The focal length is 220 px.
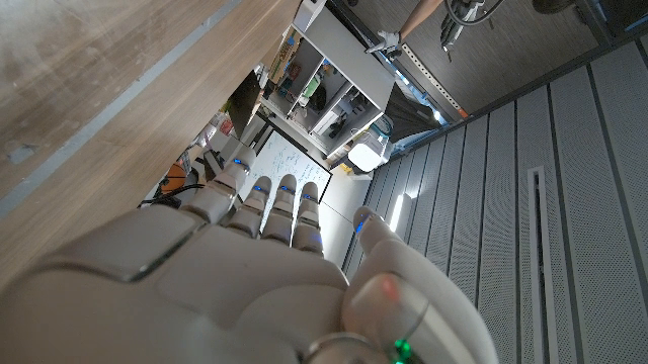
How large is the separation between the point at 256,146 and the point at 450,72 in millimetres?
1858

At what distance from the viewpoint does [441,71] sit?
196.5 cm

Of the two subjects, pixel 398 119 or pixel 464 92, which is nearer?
pixel 464 92

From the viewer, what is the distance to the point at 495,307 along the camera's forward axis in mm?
1271

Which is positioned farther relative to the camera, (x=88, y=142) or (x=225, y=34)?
(x=225, y=34)

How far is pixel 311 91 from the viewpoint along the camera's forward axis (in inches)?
83.54

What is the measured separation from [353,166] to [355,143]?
0.540m

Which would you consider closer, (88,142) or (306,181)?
(88,142)

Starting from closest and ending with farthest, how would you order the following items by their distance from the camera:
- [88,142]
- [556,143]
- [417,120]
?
[88,142], [556,143], [417,120]

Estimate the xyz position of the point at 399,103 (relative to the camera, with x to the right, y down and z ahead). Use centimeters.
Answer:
(82.7, -80.2, 232.6)

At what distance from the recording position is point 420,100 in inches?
89.30

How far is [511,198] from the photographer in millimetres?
1497

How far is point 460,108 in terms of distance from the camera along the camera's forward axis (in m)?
2.148

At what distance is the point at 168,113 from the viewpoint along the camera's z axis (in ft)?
1.066

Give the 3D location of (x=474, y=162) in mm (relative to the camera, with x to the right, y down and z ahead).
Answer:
(1318, -197, 1912)

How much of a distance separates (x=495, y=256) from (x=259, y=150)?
79.85 inches

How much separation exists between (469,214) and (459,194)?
0.219 meters

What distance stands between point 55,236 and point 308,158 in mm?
2252

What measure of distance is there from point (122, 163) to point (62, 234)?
95mm

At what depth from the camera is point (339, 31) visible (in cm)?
189.7

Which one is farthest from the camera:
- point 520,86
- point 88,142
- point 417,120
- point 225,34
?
point 417,120

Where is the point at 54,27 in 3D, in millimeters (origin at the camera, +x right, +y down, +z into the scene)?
(-161, -90, 137)

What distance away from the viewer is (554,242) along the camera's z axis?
3.907ft
